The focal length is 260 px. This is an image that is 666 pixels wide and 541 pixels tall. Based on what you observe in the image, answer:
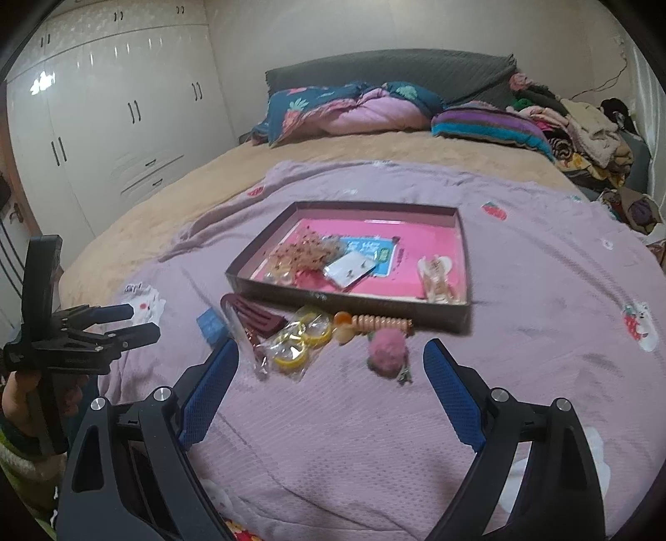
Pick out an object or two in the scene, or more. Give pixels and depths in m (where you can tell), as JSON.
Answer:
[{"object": "peach hair clip", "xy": [435, 274], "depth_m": 0.267}, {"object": "pink floor", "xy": [426, 244], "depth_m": 0.370}, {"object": "blue packet", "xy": [210, 324], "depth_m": 0.281}, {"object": "small white card", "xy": [347, 270], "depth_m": 0.332}, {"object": "peach spiral tie", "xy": [376, 322]}, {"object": "maroon comb", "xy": [254, 314], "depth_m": 0.298}]

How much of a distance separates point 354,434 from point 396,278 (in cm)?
20.0

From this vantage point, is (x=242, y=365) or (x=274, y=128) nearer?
(x=242, y=365)

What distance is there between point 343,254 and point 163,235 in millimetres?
547

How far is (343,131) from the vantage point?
1207mm

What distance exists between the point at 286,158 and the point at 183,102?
195.0 centimetres

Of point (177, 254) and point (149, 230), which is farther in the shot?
point (149, 230)

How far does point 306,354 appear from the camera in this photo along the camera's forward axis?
0.251 metres

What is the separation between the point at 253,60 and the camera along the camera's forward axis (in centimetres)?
185.9

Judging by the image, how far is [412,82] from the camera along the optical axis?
4.858ft

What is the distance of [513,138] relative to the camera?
81.6cm

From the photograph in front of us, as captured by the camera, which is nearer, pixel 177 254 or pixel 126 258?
pixel 177 254

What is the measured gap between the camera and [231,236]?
473 millimetres

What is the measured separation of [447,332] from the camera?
24.4 cm

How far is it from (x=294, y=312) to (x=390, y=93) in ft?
4.412

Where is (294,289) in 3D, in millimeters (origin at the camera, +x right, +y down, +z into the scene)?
(-41, 17, 284)

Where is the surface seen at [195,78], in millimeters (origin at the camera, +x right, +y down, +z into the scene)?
(-1418, -2052, 1805)

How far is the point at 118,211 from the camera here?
1.536m
